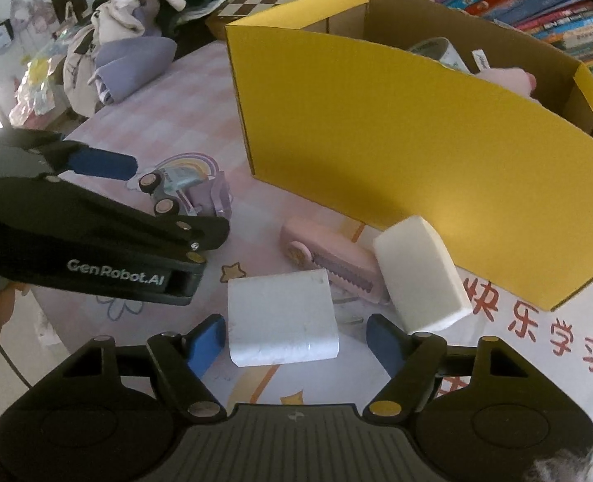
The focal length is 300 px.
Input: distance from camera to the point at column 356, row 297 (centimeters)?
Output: About 17.0 centimeters.
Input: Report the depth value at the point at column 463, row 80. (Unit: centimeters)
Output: About 9.4 centimeters.
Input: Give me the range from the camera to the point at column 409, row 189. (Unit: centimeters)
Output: About 15.3 centimeters.
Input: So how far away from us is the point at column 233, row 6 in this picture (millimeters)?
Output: About 382 millimeters.
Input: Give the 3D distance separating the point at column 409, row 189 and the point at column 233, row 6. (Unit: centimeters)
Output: About 44.7 centimeters.
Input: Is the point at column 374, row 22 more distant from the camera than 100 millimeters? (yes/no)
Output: Yes.
